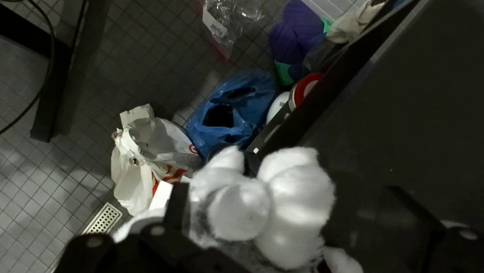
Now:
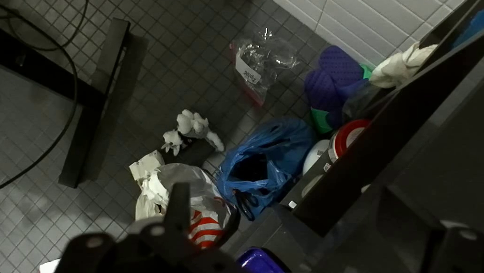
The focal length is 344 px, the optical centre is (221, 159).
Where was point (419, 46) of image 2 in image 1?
[371, 3]
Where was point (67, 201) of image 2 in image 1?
[40, 155]
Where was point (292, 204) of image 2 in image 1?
[255, 150]
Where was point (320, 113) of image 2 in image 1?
[283, 66]
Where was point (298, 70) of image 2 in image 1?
[263, 23]
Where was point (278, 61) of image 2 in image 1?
[243, 14]
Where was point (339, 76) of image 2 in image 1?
[301, 30]
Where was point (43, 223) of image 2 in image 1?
[18, 177]
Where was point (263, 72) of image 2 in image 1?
[229, 25]
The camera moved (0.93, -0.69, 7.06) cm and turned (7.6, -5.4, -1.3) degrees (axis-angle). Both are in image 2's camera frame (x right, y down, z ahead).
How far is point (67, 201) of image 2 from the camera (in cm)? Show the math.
Match in image 1: (40, 155)
Lens distortion: small
Corrected for the turn = (40, 155) rotated by (-7.6, 5.4, 1.3) degrees = (78, 196)
Disparity in x = 78 - 67 = 11 px
Pixels from centre = 78 - 221 = -143 px
Depth = (focal length * move right - pixels from centre * move ahead) / disparity = (344 * 0.93 - (-143) * 7.06) / 11 = (319.92 - (-1009.58)) / 11 = 1329.5 / 11 = 120.9 cm
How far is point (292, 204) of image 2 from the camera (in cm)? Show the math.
Match in image 1: (255, 150)
Lens distortion: small
Corrected for the turn = (255, 150) rotated by (-7.6, 5.4, 1.3) degrees = (288, 197)
Disparity in y = 197 - 204 = -7 px, too small to triangulate
Depth: about 75.5 cm
